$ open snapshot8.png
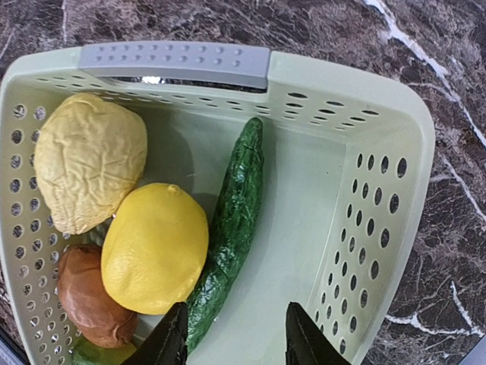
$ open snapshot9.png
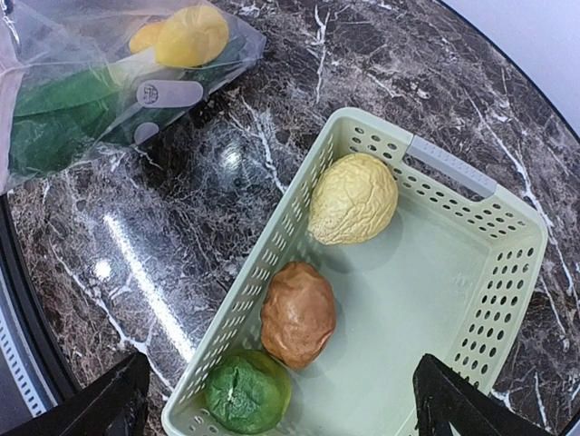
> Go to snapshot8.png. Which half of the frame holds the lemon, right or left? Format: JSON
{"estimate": "left"}
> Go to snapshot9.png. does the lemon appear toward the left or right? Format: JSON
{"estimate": "left"}
